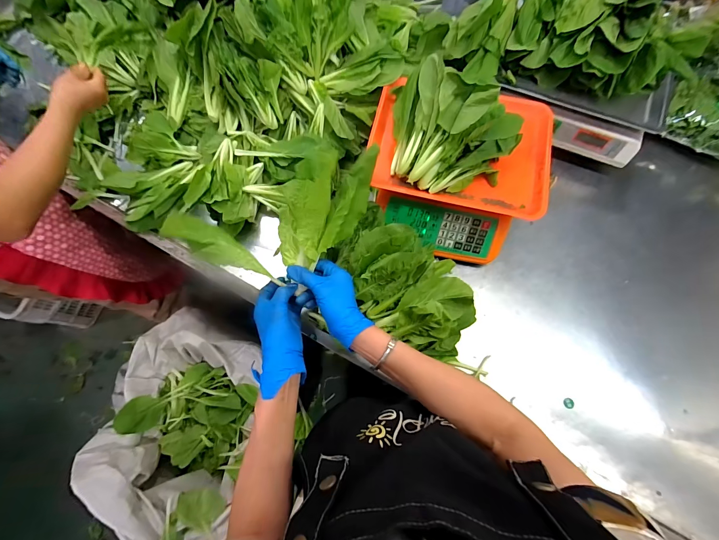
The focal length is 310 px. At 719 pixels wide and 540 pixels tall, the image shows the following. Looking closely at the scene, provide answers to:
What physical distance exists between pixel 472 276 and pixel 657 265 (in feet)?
1.18

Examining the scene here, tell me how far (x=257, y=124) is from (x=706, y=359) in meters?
0.97

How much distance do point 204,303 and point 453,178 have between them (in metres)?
1.08

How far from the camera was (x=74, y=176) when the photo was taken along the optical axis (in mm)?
664

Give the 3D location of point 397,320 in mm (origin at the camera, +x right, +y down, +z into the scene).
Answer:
(58, 78, 487)

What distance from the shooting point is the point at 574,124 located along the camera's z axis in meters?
0.60

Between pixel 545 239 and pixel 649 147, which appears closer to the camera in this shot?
pixel 545 239

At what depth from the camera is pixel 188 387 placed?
770 millimetres

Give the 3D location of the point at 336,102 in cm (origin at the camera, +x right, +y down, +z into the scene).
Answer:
(-4.6, -32.8, 61.7)

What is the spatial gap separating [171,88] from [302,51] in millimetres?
293

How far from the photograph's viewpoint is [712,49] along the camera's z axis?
63.9cm

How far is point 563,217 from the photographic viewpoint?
0.64m

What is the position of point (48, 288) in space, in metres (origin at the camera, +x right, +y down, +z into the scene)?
(-0.666, 0.039, 0.675)

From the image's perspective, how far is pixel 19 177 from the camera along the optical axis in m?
0.49

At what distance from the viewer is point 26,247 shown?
2.018ft

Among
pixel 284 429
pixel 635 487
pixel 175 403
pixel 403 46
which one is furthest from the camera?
pixel 175 403

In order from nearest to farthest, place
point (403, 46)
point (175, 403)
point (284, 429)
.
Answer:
point (284, 429) → point (403, 46) → point (175, 403)

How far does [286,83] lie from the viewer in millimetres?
594

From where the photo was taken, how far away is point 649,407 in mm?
526

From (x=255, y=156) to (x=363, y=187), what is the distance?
27.5cm

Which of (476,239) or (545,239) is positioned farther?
(545,239)

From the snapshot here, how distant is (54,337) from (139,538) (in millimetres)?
1192

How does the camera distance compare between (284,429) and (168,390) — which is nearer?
(284,429)
